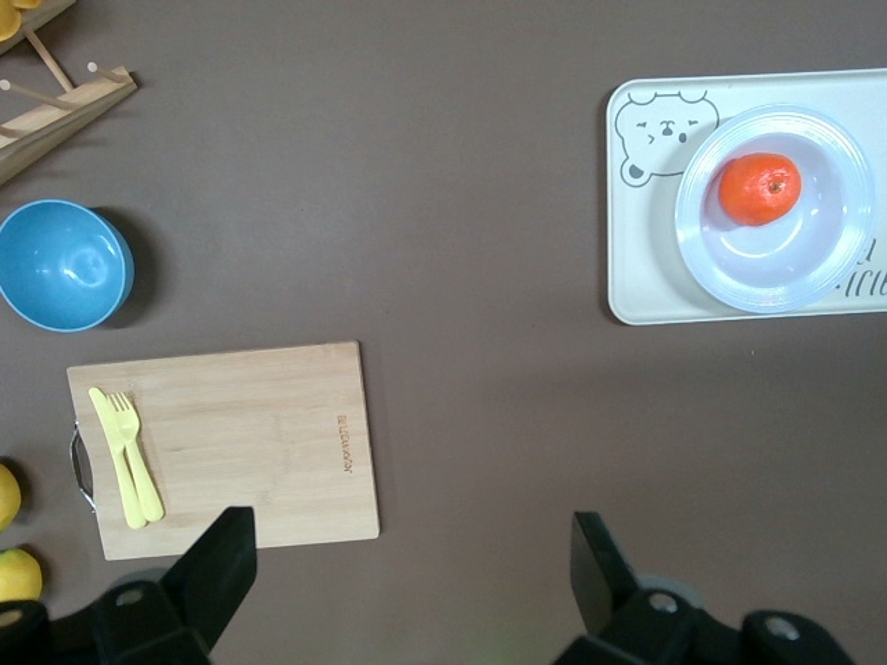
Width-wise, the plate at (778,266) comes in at 22.4 cm.
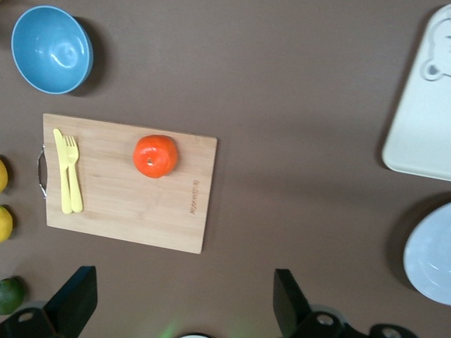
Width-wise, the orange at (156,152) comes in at 7.5 cm.
